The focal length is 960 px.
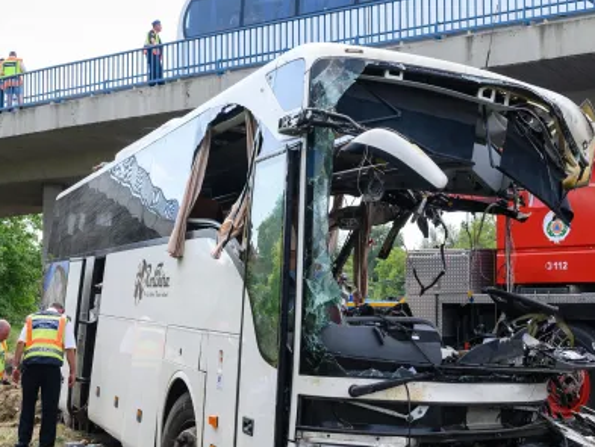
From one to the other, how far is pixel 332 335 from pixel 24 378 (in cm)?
579

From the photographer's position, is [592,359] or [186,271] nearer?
[592,359]

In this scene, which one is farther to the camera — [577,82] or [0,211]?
[0,211]

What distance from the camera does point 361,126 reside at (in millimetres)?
5220

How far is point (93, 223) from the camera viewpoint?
11164 millimetres

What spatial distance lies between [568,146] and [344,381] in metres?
2.32

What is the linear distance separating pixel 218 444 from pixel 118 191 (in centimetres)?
451

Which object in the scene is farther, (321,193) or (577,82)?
(577,82)

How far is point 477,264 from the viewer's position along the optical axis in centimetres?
1109

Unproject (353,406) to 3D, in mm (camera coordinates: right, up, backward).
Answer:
(294, -963, -5004)

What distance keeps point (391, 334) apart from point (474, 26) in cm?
1171

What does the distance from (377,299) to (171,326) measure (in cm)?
159

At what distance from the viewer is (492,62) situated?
51.2ft

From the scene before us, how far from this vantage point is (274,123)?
5.57 m

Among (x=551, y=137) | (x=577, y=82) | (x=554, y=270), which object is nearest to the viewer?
(x=551, y=137)

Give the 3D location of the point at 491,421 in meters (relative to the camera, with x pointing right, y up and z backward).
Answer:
(1.08, -1.11, -5.33)

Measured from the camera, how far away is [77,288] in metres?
11.6

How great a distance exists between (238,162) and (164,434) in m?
2.13

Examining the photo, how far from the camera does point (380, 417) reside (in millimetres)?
5010

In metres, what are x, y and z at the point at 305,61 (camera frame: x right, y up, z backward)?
(0.04, 0.89, -5.32)

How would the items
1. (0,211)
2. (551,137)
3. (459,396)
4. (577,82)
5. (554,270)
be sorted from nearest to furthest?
(459,396)
(551,137)
(554,270)
(577,82)
(0,211)

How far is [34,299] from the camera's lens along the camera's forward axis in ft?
157

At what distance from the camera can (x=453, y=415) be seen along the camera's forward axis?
17.0 feet
